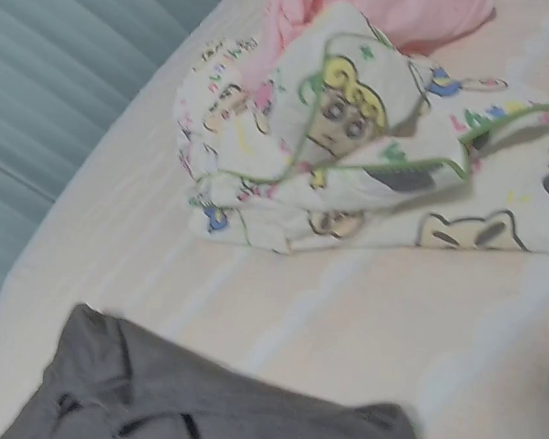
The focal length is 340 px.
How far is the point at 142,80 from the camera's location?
1.420m

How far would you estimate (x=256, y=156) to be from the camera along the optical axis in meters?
0.222

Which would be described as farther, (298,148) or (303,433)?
(298,148)

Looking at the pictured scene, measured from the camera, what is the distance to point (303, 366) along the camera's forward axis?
0.516ft

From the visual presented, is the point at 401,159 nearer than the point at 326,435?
No

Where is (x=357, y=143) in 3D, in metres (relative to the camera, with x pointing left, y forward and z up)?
(-0.039, 0.167, 0.036)

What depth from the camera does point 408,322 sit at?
0.144 meters

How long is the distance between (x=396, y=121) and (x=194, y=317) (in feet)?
0.563

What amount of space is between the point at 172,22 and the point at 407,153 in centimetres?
156.0

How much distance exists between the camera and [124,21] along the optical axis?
1.289 metres

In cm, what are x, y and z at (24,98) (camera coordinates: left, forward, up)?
(100.1, 118.9, 57.8)

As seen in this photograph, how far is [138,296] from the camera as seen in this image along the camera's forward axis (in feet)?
0.955

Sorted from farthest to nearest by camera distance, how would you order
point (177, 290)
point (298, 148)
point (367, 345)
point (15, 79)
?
point (15, 79), point (177, 290), point (298, 148), point (367, 345)

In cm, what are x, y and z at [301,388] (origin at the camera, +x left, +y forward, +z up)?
(-1.6, 14.9, -7.8)

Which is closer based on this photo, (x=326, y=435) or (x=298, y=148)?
(x=326, y=435)

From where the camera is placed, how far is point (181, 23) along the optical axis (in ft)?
4.615

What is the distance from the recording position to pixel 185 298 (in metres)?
0.246

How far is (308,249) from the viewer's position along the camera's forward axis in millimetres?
201

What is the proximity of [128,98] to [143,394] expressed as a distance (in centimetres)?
149.5

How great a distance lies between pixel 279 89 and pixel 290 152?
45mm

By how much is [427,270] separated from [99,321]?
0.887 ft

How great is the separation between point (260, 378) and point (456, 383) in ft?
0.307

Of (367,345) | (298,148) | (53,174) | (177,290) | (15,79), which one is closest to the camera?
(367,345)
